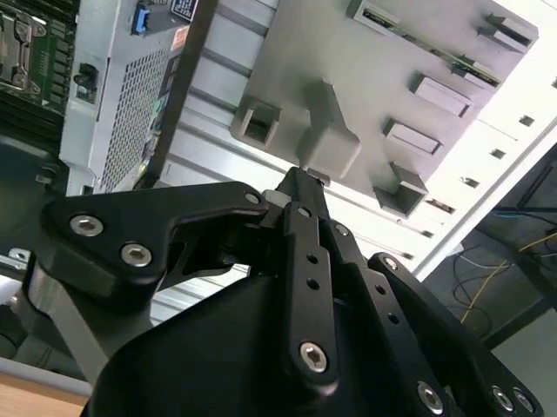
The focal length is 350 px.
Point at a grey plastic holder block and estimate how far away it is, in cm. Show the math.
Location: (401, 201)
Opposite edges: (387, 211), (413, 173)
Apparent size = √((413 - 387)² + (211 - 173)²) = 46 px
Real size ≈ 5.0 cm
Depth = focal length · real size / apparent size = 350 · 5.0 / 46 = 38.0 cm
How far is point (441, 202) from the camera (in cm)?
40.5
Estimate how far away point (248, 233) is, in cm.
10.9
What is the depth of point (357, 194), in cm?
39.8
